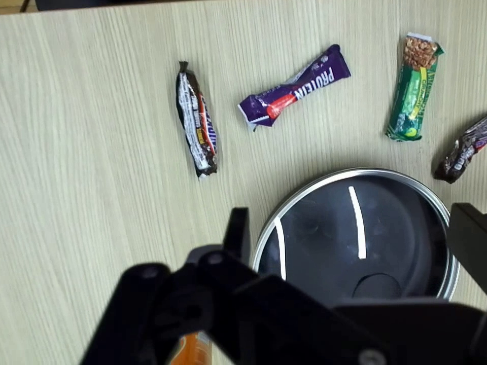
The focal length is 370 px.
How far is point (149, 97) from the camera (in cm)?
44.1
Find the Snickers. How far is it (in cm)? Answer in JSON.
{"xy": [198, 124], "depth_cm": 44.0}
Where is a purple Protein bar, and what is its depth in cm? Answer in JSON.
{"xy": [296, 86], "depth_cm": 43.6}
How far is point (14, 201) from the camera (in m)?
0.441
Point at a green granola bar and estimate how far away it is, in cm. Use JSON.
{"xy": [414, 88], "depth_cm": 47.0}
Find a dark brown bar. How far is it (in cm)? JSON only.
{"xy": [475, 146], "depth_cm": 51.7}
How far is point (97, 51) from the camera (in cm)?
42.1
